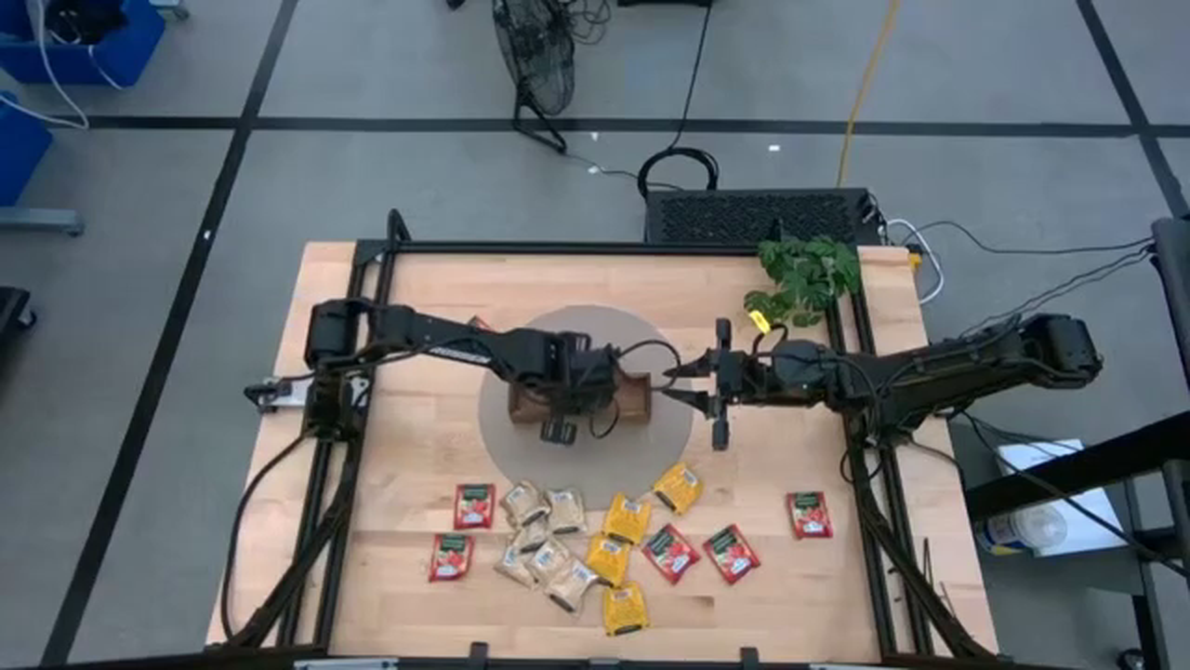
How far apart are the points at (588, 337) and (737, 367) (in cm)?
30.2
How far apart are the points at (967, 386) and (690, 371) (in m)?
0.37
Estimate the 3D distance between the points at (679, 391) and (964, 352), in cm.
34.7
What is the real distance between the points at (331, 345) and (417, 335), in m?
0.10
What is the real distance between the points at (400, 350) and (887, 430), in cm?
71.2
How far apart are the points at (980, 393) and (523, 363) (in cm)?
61.4
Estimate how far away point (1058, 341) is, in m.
0.70
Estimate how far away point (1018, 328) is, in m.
0.69
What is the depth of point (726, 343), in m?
0.82
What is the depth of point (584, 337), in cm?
97.0
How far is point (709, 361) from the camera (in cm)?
80.8
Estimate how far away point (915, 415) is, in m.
0.87
